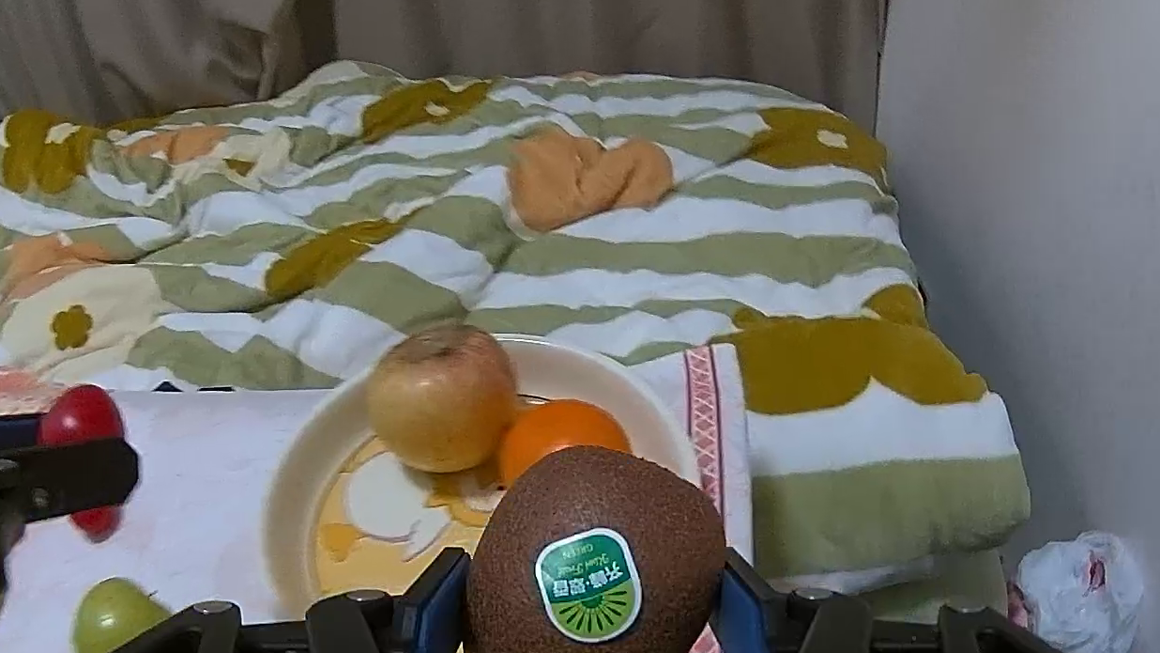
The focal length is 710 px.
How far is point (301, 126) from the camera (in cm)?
110.6
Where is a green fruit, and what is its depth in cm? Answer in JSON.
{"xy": [114, 616], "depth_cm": 24.1}
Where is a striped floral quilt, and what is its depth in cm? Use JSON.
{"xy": [434, 231], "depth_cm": 77.1}
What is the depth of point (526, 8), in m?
1.243
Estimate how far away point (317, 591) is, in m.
0.293
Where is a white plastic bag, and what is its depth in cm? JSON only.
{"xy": [1081, 588], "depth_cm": 52.6}
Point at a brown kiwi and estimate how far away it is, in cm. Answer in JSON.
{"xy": [595, 588], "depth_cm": 11.5}
